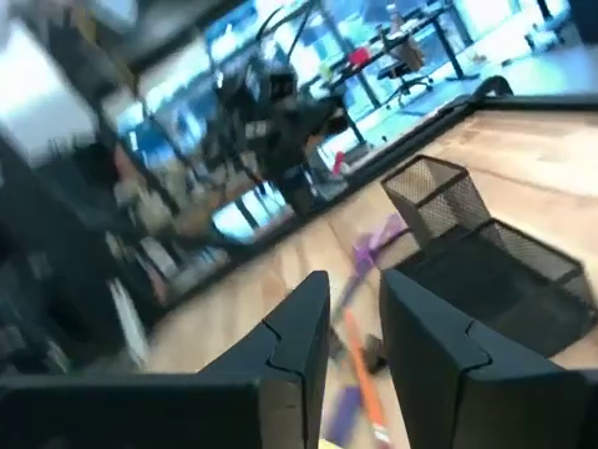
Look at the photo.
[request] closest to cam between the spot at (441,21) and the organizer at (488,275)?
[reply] The organizer at (488,275) is in front.
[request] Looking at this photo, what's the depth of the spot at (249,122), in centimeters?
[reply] The spot at (249,122) sits about 61.1 cm away.
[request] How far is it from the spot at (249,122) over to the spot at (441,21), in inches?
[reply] I'd say 142.5 in.
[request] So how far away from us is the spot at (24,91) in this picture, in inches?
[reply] The camera is 76.0 in from the spot at (24,91).
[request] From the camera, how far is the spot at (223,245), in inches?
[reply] The spot at (223,245) sits about 32.3 in away.
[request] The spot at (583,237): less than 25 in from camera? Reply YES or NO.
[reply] YES.
